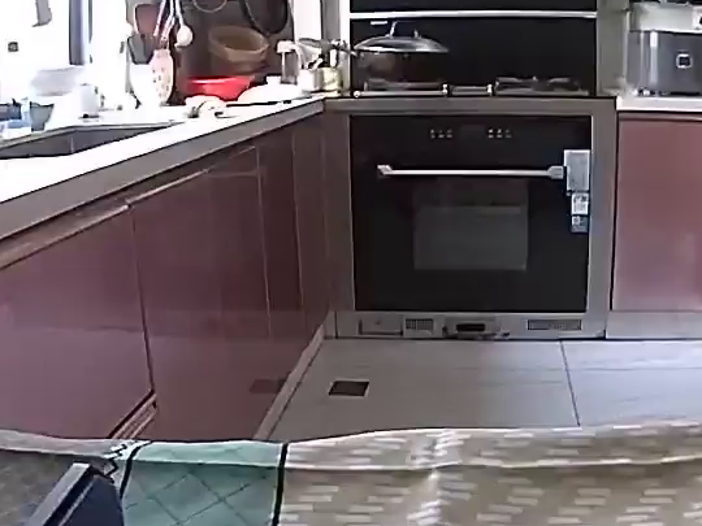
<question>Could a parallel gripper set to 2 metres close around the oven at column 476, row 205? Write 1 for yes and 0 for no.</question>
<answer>1</answer>
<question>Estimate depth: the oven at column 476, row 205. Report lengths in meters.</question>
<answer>2.53 metres.</answer>
